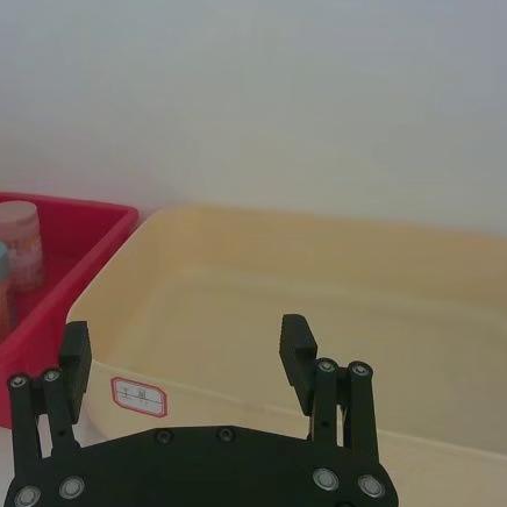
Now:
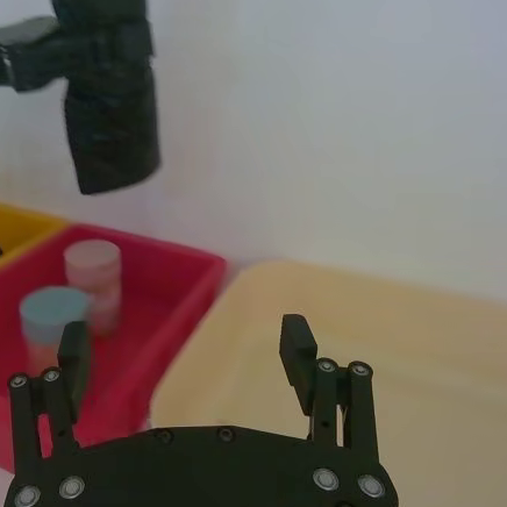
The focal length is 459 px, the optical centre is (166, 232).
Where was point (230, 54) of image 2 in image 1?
[121, 15]
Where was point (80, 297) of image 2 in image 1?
[0, 246]
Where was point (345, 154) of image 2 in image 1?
[230, 100]
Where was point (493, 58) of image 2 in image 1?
[337, 7]
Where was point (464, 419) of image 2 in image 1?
[347, 319]
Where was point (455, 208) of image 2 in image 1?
[324, 140]
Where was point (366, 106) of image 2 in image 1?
[243, 55]
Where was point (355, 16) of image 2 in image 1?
out of view
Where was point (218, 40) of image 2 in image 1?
[108, 3]
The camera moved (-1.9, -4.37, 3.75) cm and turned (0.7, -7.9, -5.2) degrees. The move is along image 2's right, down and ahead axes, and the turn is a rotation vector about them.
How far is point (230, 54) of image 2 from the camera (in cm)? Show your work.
In image 1: (121, 15)
Lens distortion: small
With the camera's turn undone = (121, 15) rotated by (-0.7, 7.9, 5.2) degrees = (204, 22)
Parallax in y = 22 − 54 = -32 px
Pixels from centre = 22 − 232 = -210 px
Depth = (focal length × move down − pixels from centre × move ahead) / parallax = (459 × (-4.37) − (-210) × 3.75) / (-32) = (-2005.83 − (-787.5)) / (-32) = -1218.33 / (-32) = 38.1 cm
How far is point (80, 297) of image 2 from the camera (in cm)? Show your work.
In image 1: (0, 246)
Lens distortion: small
With the camera's turn undone = (0, 246) rotated by (-0.7, 7.9, 5.2) degrees = (68, 239)
Parallax in y = 239 − 297 = -58 px
Pixels from centre = 239 − 232 = 7 px
Depth = (focal length × move down − pixels from centre × move ahead) / parallax = (459 × (-4.37) − 7 × 3.75) / (-58) = (-2005.83 − 26.25) / (-58) = -2032.08 / (-58) = 35.0 cm
